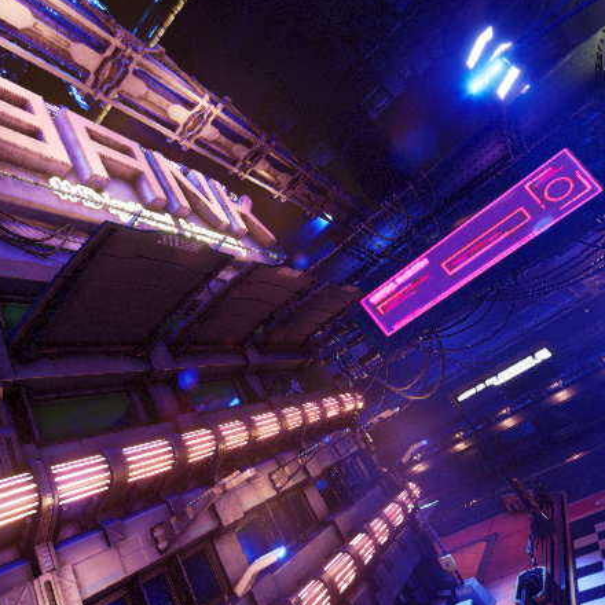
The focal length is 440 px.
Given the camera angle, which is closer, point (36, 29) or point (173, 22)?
point (36, 29)

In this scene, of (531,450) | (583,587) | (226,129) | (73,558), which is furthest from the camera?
(531,450)

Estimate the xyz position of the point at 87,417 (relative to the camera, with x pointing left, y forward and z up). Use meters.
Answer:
(5.59, 10.73, -2.97)

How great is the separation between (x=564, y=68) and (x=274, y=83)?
66.1m

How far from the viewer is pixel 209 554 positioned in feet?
36.0

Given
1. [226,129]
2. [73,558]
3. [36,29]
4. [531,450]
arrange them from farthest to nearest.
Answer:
[531,450] → [226,129] → [36,29] → [73,558]

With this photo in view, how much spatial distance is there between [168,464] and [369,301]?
17.9 meters

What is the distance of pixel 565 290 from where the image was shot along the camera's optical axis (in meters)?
42.4

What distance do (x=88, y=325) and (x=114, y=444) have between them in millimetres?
3003

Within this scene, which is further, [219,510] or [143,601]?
[219,510]

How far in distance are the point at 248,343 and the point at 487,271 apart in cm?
1367

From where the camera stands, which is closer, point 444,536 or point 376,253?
point 376,253

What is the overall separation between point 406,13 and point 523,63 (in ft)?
193

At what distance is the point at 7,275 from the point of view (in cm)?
1057

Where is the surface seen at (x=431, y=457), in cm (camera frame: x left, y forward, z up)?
(-1289, 4681, -1599)

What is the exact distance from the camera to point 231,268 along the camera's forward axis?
20095mm

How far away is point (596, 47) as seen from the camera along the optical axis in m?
19.2

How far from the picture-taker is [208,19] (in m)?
71.9

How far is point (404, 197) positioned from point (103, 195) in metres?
13.6

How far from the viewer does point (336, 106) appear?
77.2 metres

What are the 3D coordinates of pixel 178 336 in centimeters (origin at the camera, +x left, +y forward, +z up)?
(402, 1362, -108)

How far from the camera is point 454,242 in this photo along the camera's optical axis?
2429 centimetres

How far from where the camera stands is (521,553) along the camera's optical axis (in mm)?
20536
